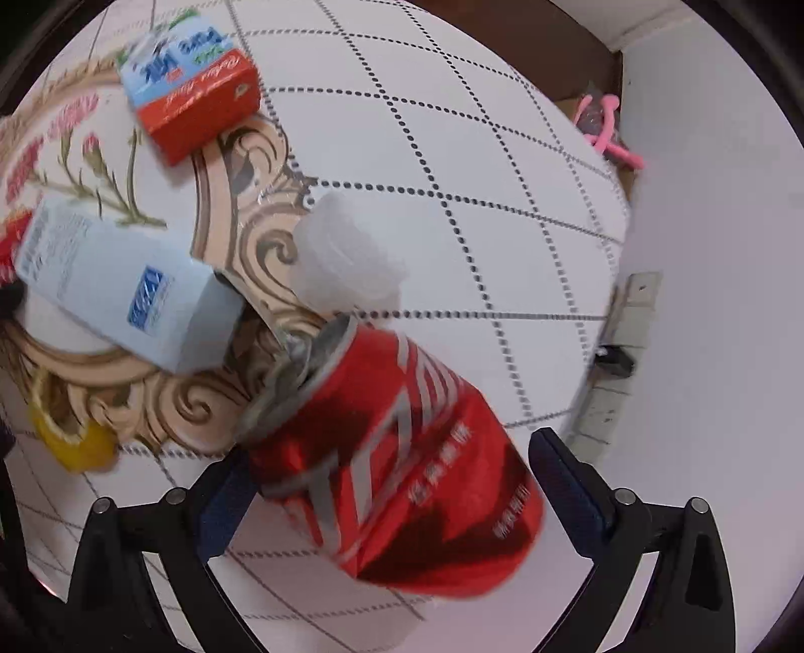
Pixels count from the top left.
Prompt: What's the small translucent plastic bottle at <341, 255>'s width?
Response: roughly 42 mm

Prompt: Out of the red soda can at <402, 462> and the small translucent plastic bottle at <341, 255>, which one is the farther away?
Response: the small translucent plastic bottle

